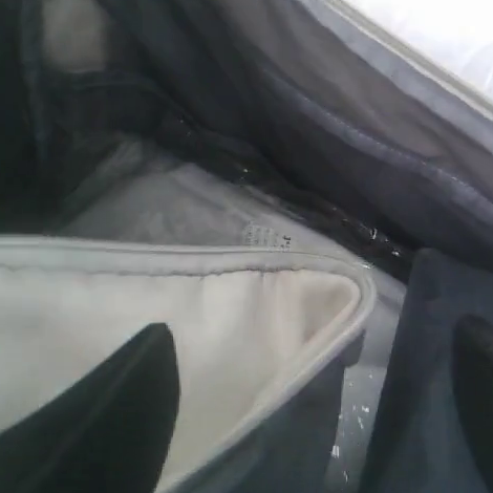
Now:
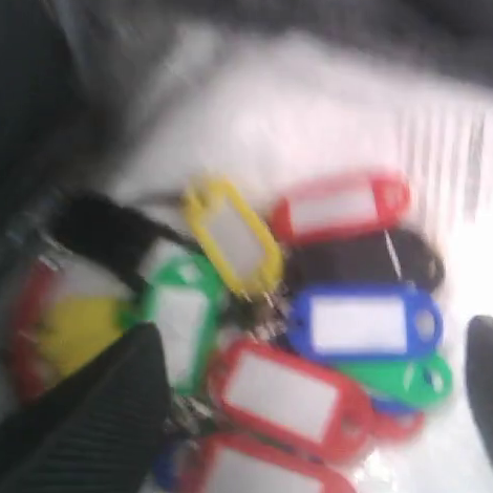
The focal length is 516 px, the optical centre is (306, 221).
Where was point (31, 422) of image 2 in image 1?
on the gripper
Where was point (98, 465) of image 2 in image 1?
on the gripper
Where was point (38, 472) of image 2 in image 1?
on the gripper
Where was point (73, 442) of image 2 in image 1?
on the gripper
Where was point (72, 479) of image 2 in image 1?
on the gripper
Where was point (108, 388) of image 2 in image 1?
on the gripper
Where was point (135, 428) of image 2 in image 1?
on the gripper
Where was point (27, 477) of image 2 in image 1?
on the gripper
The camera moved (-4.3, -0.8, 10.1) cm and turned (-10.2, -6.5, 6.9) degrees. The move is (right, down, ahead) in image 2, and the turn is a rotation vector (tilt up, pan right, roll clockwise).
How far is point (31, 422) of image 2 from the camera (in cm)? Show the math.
Same point in image 1: it moves with the camera, so can't triangulate
Estimated depth ≈ 7.9 cm
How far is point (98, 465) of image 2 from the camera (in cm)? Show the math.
Same point in image 1: it moves with the camera, so can't triangulate
Estimated depth ≈ 8.6 cm
